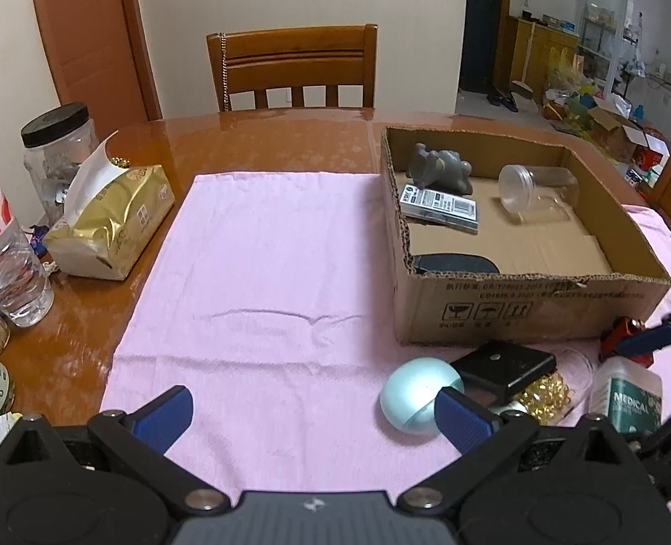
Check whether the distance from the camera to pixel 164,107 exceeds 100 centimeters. Yes.
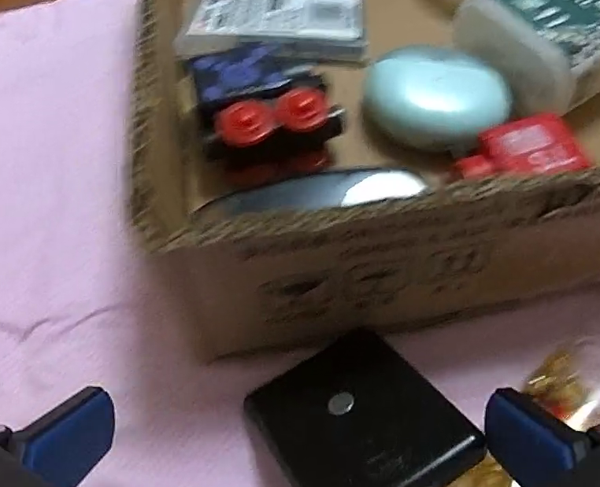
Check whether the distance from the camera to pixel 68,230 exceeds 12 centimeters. Yes.
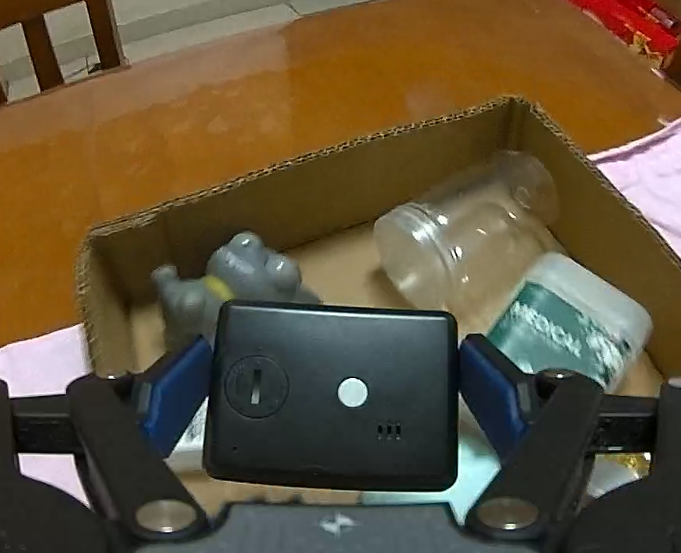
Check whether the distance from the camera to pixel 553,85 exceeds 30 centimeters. Yes.
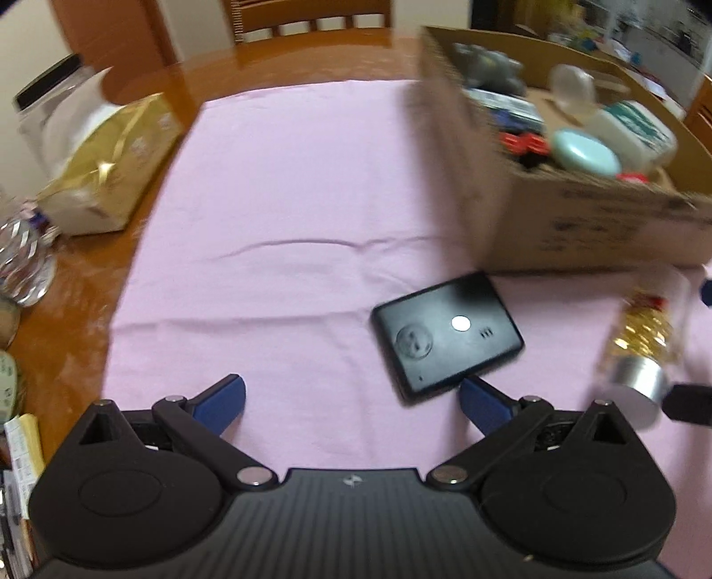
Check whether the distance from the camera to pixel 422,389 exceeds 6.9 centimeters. Yes.
